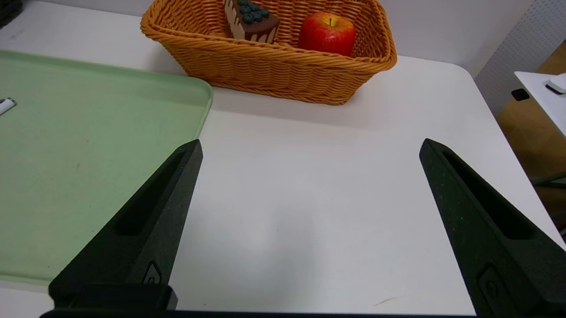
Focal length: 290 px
I want to know how far the spot at [144, 17] is from the spot at [22, 290]. Measure in cm.

28.3 cm

Which one's nearer, the spot at [481, 232] or the spot at [307, 54]?

the spot at [481, 232]

Need to know if the spot at [144, 17] is further from the camera than the spot at [23, 14].

no

What distance separates the spot at [350, 144] from the camera in cm?

35.6 cm

Estimate the distance between the camera and the spot at [265, 215]. Measure in cm.

27.7 cm

